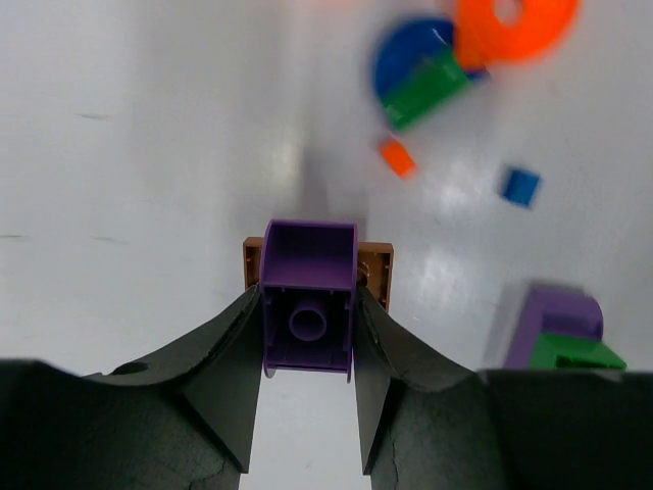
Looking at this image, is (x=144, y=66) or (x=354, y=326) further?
(x=144, y=66)

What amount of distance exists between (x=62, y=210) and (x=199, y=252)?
7.7 cm

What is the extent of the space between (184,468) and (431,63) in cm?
16.1

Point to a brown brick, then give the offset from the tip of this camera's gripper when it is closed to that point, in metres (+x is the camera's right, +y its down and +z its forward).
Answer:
(380,274), offset (0.029, -0.006, 0.019)

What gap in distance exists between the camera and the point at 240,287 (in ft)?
0.72

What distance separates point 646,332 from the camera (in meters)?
0.22

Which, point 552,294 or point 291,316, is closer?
point 291,316

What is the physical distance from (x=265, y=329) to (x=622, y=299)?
0.20 m

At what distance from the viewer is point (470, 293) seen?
215 mm

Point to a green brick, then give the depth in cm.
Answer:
[430, 70], 15.9 cm

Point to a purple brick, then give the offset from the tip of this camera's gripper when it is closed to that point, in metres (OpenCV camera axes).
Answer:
(309, 307), offset (0.001, 0.002, -0.020)

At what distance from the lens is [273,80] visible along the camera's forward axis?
0.19 meters

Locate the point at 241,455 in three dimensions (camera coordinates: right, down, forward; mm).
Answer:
(-22, 54, 103)

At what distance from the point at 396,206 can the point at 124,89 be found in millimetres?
146

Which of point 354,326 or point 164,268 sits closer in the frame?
point 354,326

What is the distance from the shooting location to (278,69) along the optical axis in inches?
7.37

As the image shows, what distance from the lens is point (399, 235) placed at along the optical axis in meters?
0.21

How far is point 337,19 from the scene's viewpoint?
17.9 centimetres

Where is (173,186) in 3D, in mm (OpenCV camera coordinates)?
(-78, -32, 207)

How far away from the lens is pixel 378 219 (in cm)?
20.6
